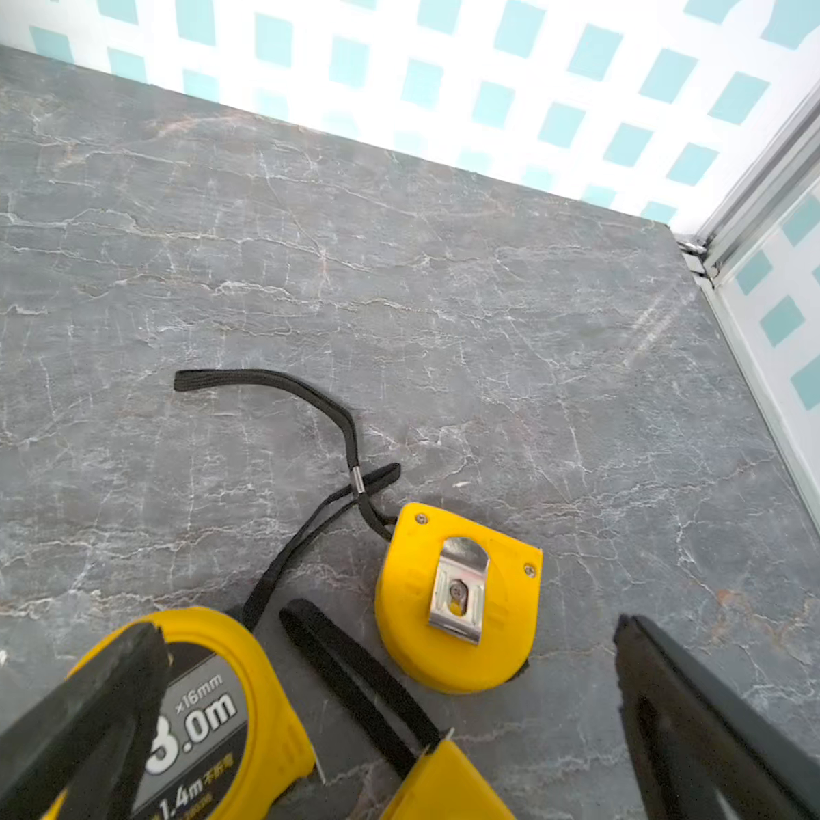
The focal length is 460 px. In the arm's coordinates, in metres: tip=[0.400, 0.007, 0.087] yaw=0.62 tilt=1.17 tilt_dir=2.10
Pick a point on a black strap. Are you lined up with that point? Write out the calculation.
Black strap: pixel (320, 639)
Where the gripper would land if it went straight down: (339, 715)
Gap right in the picture ≈ -0.009 m
Gap up in the picture ≈ 0.020 m
Picture right, in the arm's axes = (cos(yaw), sin(yaw)) = (cos(0.62), sin(0.62)) = (0.814, 0.581)
Picture up, in the arm's axes = (-sin(yaw), cos(yaw)) = (-0.581, 0.814)
Move = gap right * picture right + gap up * picture up = -0.009 * (0.814, 0.581) + 0.020 * (-0.581, 0.814) = (-0.019, 0.011) m
New position = tip + move = (0.400, 0.007) + (-0.019, 0.011) = (0.381, 0.018) m
Distance to move = sqrt((-0.019)^2 + 0.011^2) = 0.022 m
Lined up (within 0.02 m)? 0.022 >= 0.02, so no
